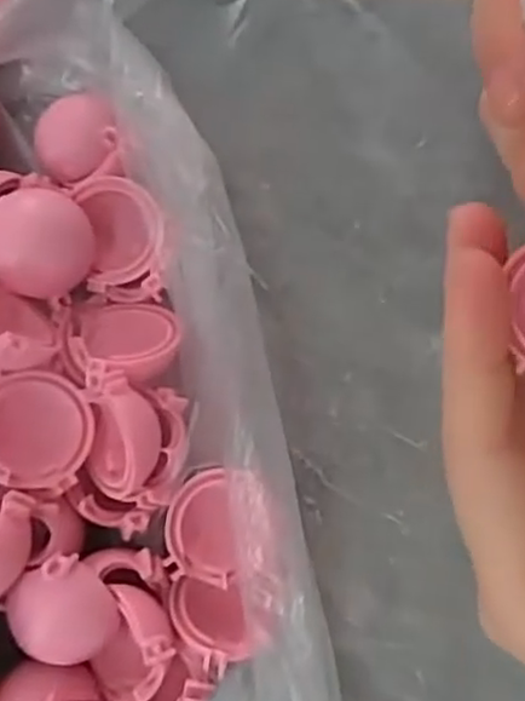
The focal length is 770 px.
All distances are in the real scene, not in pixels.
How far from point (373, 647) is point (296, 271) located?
109mm

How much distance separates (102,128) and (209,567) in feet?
0.414

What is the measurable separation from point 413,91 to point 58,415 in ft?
0.476

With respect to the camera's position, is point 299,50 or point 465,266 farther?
point 299,50

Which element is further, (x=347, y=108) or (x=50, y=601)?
(x=347, y=108)

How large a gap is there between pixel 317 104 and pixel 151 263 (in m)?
0.076

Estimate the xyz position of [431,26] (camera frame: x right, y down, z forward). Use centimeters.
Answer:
(5.4, -10.4, 23.8)

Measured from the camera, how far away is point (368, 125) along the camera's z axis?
236mm

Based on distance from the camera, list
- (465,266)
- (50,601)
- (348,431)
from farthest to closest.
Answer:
(348,431) > (50,601) > (465,266)

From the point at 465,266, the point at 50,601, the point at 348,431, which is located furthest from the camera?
the point at 348,431

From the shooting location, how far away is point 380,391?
8.92 inches

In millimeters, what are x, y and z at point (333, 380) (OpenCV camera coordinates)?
(21, 9, 228)

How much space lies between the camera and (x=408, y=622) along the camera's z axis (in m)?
0.217

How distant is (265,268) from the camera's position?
233 mm

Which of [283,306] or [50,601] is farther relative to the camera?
[283,306]

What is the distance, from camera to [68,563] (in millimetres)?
195

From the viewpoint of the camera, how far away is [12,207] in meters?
0.203

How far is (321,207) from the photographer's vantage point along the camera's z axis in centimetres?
23.4

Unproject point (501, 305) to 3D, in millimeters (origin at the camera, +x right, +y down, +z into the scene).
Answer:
(49, -9, 155)

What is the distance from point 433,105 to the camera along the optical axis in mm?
236

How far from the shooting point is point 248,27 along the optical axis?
242 millimetres

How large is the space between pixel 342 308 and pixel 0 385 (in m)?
0.099

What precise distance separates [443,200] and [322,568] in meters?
0.114
